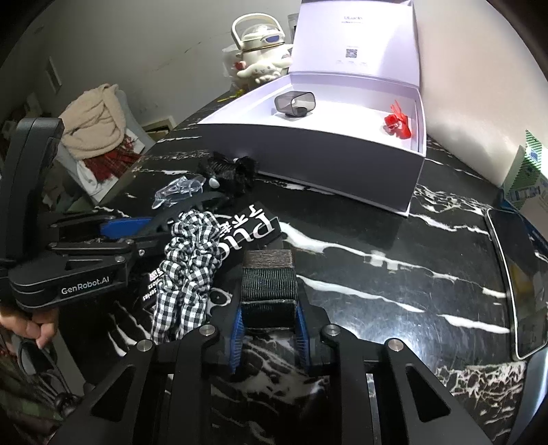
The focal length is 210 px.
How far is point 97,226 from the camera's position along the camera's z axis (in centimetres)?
14.2

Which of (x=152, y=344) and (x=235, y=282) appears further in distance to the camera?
(x=235, y=282)

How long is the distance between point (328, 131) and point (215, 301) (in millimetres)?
144

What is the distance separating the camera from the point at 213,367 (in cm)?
6.4

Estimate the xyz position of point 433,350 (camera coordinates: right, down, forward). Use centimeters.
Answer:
(10.0, 7.2, 8.6)

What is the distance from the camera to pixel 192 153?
283 mm

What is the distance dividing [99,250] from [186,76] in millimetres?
831

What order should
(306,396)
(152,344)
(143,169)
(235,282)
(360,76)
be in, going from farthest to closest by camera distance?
(143,169) → (360,76) → (235,282) → (306,396) → (152,344)

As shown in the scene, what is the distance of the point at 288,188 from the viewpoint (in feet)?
0.63

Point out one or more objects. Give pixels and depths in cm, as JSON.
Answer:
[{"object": "open white box", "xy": [308, 151], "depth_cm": 15.8}, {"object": "black printed box", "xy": [253, 223], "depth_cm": 14.6}, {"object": "checked scrunchie", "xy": [192, 260], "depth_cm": 11.4}, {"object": "dark woven block", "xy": [269, 284], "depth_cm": 10.4}, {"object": "red clip", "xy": [397, 122], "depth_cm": 19.9}]

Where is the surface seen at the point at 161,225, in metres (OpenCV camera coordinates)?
(-0.091, -0.007, 0.161)

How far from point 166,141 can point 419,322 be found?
0.46m

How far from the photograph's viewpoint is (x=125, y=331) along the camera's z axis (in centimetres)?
13.2

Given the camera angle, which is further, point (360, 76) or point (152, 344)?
point (360, 76)

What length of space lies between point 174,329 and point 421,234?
0.19 m

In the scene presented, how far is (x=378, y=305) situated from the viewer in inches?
4.48

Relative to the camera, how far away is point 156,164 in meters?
0.29

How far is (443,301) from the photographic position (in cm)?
10.1
